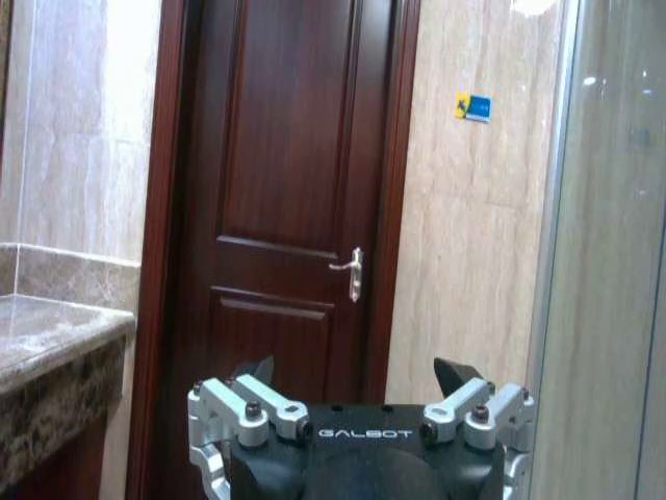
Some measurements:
depth of point [489, 110] relative to point [646, 377], how much more 36.5 centimetres
What's the distance from my viewpoint to point [451, 223]? 114.2 centimetres
Tell me: point [508, 91] or point [205, 422], which is nearer the camera? point [205, 422]
Any idea how far point [32, 268] is from point [646, 377]? 166.9 centimetres
Point [450, 205] — depth? 114.2 centimetres
Say whether point [32, 268] is located less than 200 centimetres from the camera that shot this. yes
Between point [451, 223] and point [508, 91], how far is it? 39.0 centimetres
